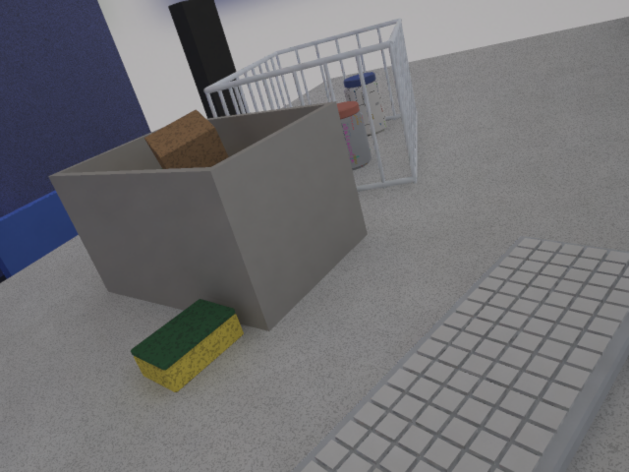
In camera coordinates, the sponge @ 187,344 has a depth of 43.3 cm.
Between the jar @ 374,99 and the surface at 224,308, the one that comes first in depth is the surface at 224,308.
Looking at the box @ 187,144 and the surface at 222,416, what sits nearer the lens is the surface at 222,416.
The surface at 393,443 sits 30.6 cm from the camera.
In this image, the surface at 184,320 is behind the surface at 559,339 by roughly 12.9 cm.
